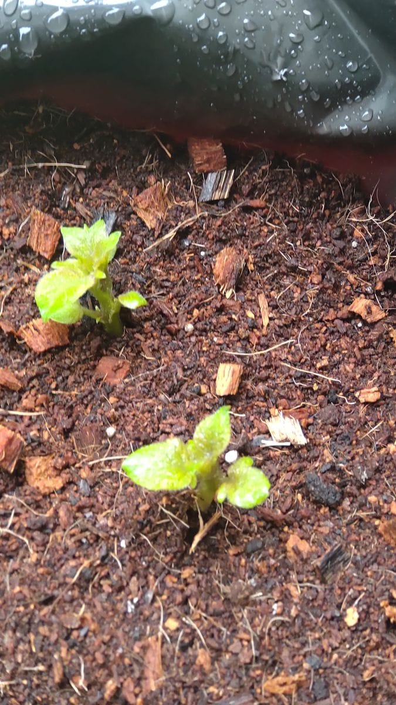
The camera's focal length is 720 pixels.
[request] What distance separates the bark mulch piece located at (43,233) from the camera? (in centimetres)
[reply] 26.7 cm.
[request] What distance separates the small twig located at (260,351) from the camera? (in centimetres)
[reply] 26.3 cm.
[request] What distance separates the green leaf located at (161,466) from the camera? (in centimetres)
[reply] 20.9 cm.
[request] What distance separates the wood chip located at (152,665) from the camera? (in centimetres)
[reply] 21.0 cm.
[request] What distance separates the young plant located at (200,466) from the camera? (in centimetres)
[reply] 21.2 cm.
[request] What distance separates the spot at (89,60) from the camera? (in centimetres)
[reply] 25.1 cm.
